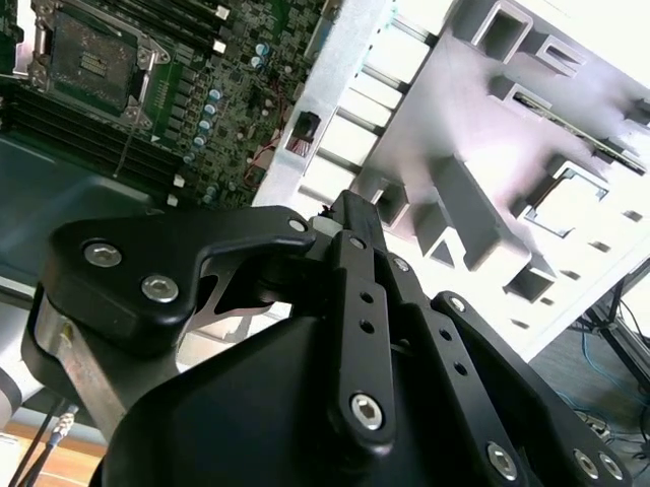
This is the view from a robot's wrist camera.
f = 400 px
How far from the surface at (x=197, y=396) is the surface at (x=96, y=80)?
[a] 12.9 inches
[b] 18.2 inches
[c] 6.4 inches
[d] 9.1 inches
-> a
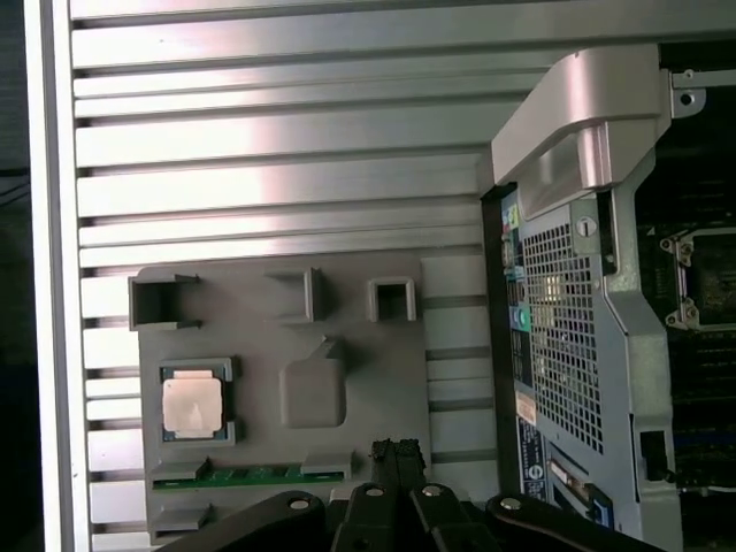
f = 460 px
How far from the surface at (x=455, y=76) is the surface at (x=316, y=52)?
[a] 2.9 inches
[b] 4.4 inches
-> b
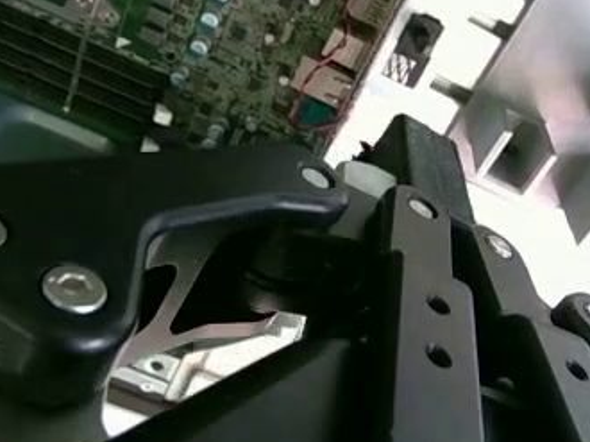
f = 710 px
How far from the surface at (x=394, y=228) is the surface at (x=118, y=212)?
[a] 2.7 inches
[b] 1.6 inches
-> b
